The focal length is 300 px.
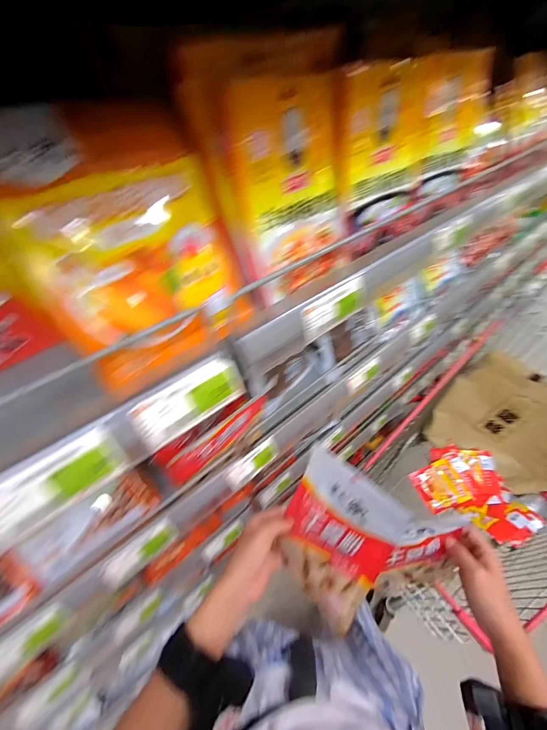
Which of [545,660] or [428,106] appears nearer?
[428,106]

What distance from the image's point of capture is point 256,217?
0.25m

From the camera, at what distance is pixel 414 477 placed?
96.1cm

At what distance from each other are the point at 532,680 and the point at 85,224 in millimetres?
563

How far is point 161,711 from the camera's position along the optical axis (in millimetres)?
277

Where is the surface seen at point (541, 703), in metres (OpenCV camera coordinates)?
(0.260, 0.328, 0.294)

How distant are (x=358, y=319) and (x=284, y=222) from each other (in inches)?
10.74

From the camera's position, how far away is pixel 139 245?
0.698ft

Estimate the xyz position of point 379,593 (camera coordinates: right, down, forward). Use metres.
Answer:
(0.367, 0.790, 1.050)

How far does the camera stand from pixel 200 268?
23.9 cm

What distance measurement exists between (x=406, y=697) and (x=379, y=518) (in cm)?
27.4

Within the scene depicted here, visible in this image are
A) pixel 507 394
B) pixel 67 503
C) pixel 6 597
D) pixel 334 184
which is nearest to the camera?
pixel 67 503

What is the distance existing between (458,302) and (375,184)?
0.65 m

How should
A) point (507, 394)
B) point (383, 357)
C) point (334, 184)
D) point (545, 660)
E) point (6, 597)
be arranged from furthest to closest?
point (545, 660), point (507, 394), point (383, 357), point (6, 597), point (334, 184)

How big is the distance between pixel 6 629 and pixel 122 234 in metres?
0.40

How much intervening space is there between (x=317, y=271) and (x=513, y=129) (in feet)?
1.41

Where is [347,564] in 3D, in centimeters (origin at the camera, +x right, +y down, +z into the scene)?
(8.3, 22.5, 34.2)

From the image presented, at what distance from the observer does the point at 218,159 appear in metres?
0.22

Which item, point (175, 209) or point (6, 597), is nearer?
point (175, 209)

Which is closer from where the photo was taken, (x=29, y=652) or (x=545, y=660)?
(x=29, y=652)

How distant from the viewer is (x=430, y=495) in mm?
924

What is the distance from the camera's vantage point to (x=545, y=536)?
2.527ft

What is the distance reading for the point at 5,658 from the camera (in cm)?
30.6
